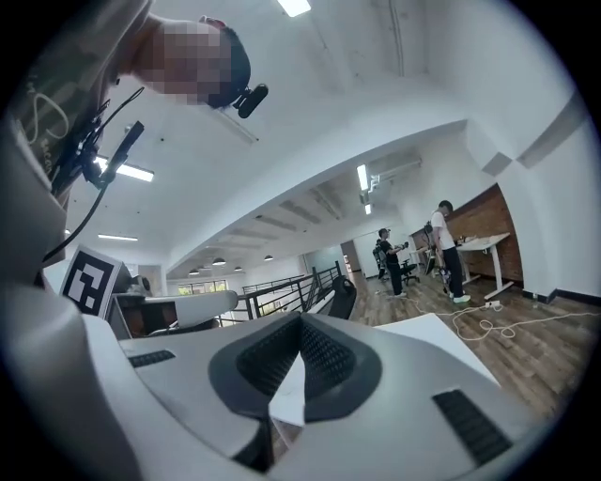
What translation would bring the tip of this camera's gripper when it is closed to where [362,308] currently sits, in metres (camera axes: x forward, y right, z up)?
(2.591, 1.326, -1.392)

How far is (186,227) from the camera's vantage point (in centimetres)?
295.2

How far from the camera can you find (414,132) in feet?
3.108

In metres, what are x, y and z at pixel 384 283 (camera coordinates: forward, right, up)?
(4.015, 2.691, -1.361)

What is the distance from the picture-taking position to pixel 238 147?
202.6 centimetres

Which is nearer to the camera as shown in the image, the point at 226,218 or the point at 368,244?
the point at 226,218

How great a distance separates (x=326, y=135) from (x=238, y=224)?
5.640ft

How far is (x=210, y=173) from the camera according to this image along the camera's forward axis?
2.349 metres

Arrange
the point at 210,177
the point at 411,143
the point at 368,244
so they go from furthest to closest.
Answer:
1. the point at 368,244
2. the point at 210,177
3. the point at 411,143

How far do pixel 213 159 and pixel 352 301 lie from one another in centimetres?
291.3

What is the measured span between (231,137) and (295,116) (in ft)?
3.373

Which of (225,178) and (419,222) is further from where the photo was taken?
(419,222)

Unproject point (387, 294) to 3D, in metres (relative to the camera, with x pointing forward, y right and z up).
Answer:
(2.995, 2.119, -1.310)

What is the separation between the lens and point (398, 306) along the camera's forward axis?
7.061 ft

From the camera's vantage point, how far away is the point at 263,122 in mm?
1692

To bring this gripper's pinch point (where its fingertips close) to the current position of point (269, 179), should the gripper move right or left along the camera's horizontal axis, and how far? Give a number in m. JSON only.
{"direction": "left", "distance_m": 0.385}

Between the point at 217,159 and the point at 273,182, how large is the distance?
140.3 centimetres

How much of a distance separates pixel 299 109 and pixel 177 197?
3.128 m

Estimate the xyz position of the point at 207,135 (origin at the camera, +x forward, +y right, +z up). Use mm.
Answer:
(1630, -1398, 1582)

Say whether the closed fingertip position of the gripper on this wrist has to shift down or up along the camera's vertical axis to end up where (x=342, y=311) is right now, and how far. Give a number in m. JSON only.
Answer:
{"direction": "down", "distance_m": 0.546}

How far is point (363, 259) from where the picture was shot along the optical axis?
5090mm

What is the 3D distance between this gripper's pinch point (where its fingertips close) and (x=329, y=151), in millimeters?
1636

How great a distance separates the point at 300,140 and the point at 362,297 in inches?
144.98

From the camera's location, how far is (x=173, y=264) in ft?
11.218

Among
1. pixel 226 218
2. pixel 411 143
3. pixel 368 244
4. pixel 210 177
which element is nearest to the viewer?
pixel 411 143

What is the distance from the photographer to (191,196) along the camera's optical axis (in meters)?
2.743
